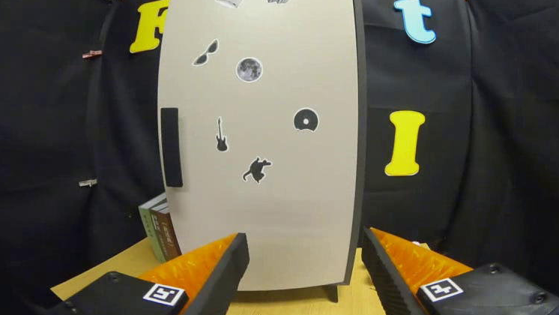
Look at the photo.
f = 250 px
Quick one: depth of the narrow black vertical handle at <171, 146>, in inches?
approx. 14.9 in
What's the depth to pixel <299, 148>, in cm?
approx. 41.3 cm
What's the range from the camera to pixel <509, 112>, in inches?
approx. 26.7 in
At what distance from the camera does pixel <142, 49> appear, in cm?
approx. 95.5 cm
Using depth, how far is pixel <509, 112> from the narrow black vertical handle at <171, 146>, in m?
approx. 1.193 m
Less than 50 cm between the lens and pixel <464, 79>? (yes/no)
no
